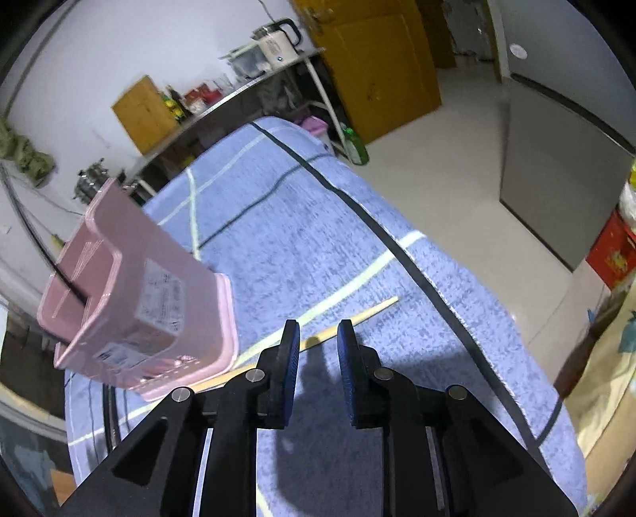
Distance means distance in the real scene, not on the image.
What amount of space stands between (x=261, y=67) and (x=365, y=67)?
0.583 m

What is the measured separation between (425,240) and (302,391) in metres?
0.129

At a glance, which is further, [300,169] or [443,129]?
[443,129]

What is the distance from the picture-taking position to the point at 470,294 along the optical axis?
0.421ft

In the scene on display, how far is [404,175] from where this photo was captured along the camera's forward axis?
3.911 feet

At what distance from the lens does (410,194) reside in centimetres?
111.5

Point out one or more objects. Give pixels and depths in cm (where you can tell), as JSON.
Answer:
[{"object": "black chopstick", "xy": [67, 278]}, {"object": "pink holder", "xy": [131, 302], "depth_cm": 10.2}, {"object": "blue checked cloth", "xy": [318, 238], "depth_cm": 19.6}, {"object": "tiled floor", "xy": [457, 119], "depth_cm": 127.3}]

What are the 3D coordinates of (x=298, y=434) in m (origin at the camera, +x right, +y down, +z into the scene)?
(-0.011, 0.104, 0.127)

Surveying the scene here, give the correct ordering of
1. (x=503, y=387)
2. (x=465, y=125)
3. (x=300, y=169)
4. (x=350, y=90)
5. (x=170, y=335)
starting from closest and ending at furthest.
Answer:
(x=503, y=387) → (x=170, y=335) → (x=300, y=169) → (x=350, y=90) → (x=465, y=125)

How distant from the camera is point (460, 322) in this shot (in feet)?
0.402

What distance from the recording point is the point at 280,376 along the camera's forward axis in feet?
0.258

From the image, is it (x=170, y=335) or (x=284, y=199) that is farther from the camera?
(x=284, y=199)

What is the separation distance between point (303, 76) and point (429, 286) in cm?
153.2

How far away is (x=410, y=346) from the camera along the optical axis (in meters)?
0.130

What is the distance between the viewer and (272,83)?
3.602 ft

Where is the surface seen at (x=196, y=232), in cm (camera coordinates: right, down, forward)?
(-15.8, -4.7, 29.5)

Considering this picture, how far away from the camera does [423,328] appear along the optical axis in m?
0.131
